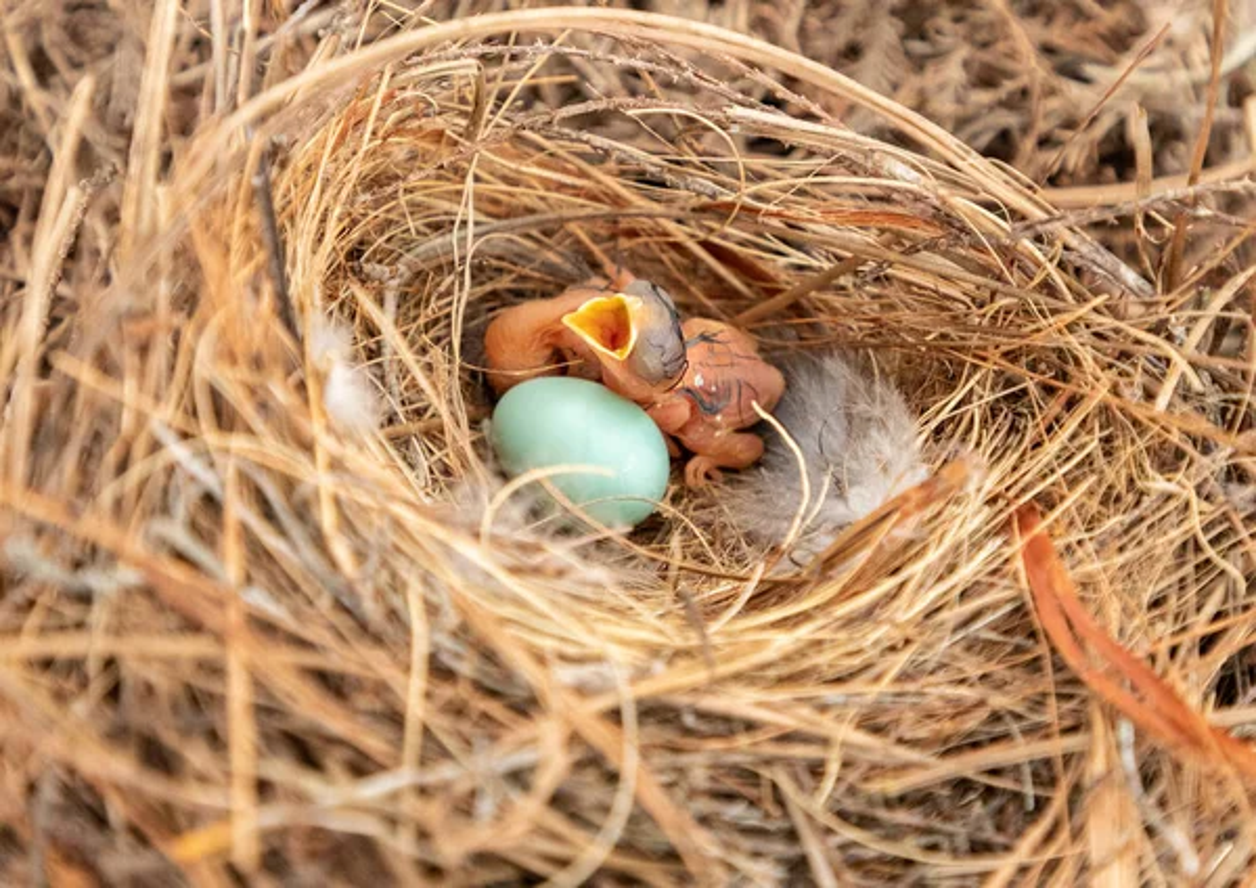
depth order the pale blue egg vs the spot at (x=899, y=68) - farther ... The spot at (x=899, y=68).
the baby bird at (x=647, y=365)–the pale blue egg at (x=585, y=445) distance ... 11 millimetres.
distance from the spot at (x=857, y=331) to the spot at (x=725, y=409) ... 19 millimetres.
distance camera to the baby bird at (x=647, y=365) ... 191 millimetres.
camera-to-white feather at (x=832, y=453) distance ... 203 millimetres.
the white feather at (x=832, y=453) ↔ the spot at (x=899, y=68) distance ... 55 millimetres.
